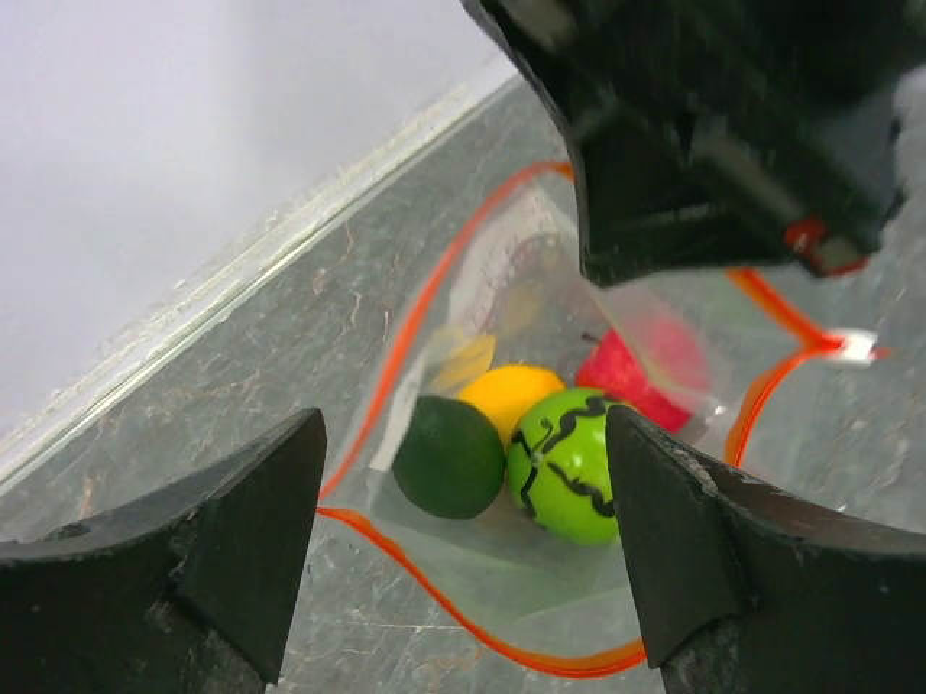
What's the straight-line gap from fingertip to the yellow fruit seen at (502, 393)?
A: 31.3 cm
B: 18.1 cm
B
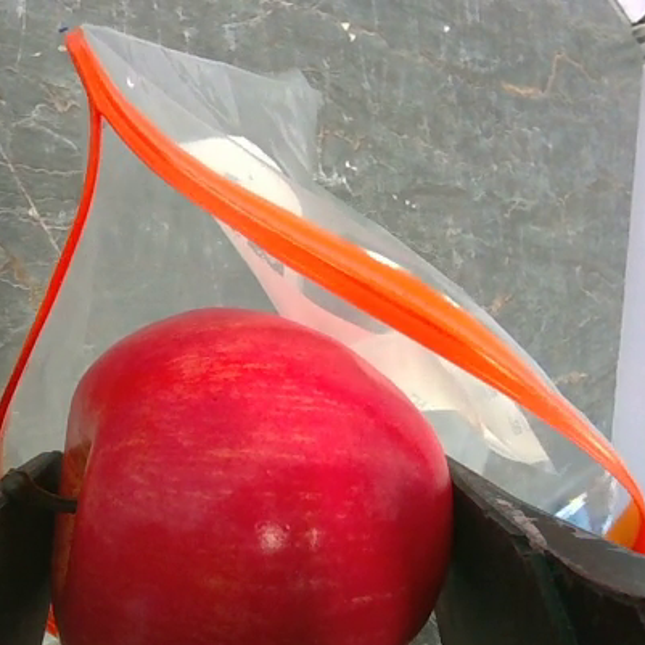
What's the straight-line gap from fingertip to the red apple seen at (250, 562)?
A: 3.4 cm
B: 9.0 cm
C: 5.6 cm
C
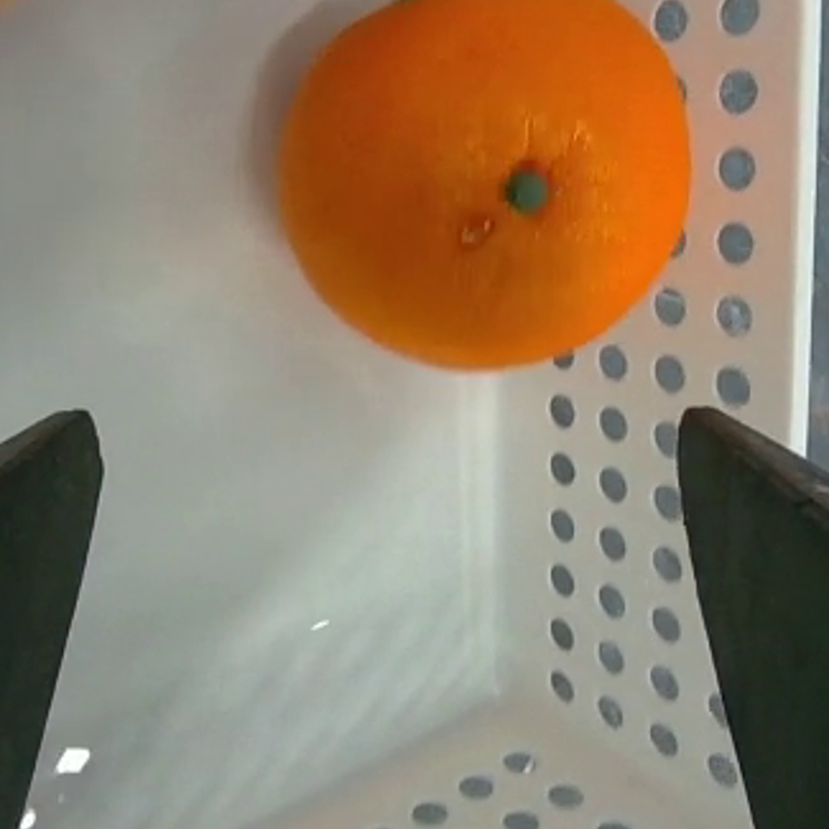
What's the straight-line gap from fingertip to the white perforated basket seen at (391, 672)?
A: 12.1 cm
B: 25.8 cm
A
